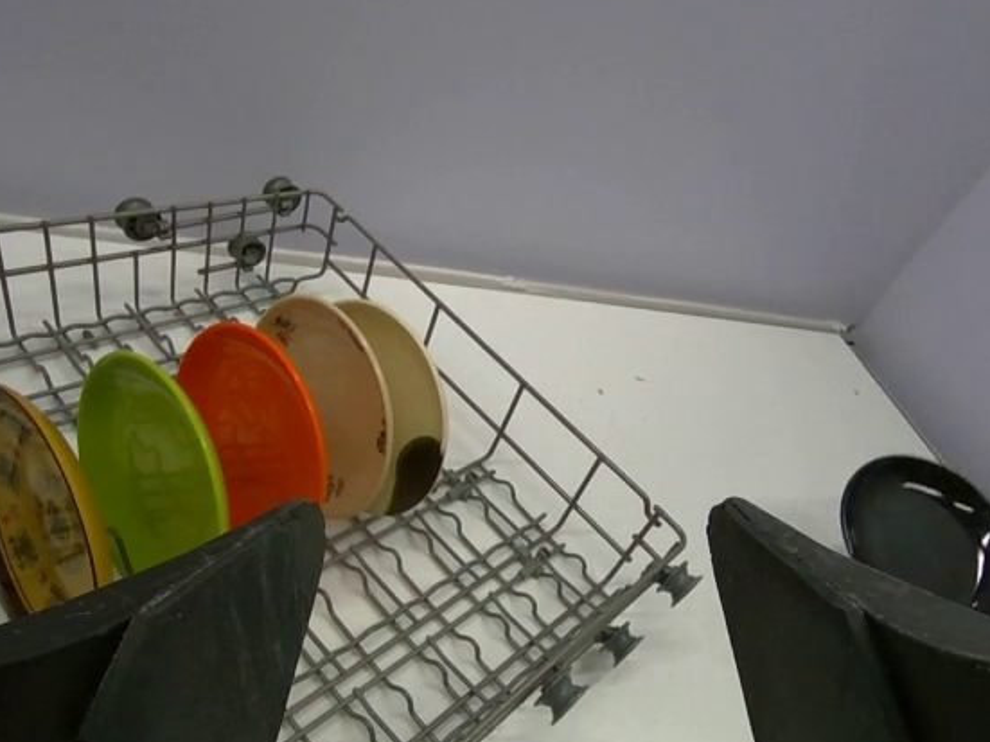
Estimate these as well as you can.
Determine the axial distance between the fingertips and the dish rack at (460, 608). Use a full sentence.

The gripper's remaining advance to be level with the dish rack at (460, 608) is 131 mm.

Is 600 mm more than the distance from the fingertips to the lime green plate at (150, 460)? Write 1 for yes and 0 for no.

1

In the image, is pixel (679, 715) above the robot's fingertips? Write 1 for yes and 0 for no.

0.

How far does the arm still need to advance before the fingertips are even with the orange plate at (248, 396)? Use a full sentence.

In the gripper's forward direction, the gap from the tips to the orange plate at (248, 396) measures 201 mm.

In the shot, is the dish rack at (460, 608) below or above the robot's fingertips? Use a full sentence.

The dish rack at (460, 608) appears below the robot's fingertips in the shot.

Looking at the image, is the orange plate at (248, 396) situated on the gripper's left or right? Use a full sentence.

To line up with the orange plate at (248, 396), the gripper must shift left.

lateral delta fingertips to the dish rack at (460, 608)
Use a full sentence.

To be in line with the dish rack at (460, 608), the fingertips should slide 51 mm to the left.

